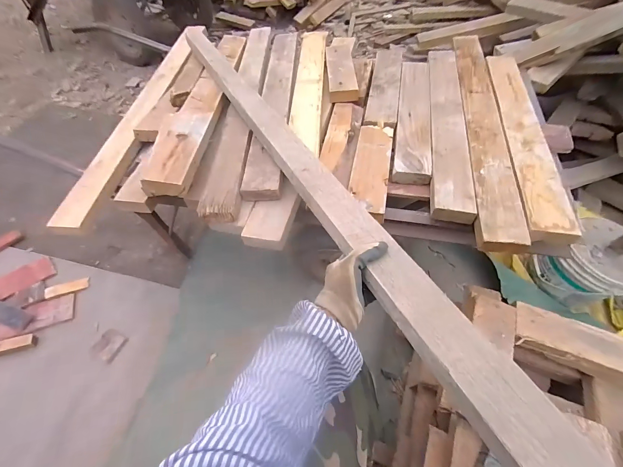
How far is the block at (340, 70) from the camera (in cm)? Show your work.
Endpoints: (338, 44), (345, 102)
True span ≈ 18.6 cm
Span in the image = √((345 - 338)² + (102 - 44)²) = 58 px
Focal length ≈ 300 px
Distance = focal length · true span / span in the image = 300 · 18.6 / 58 = 96.2 cm
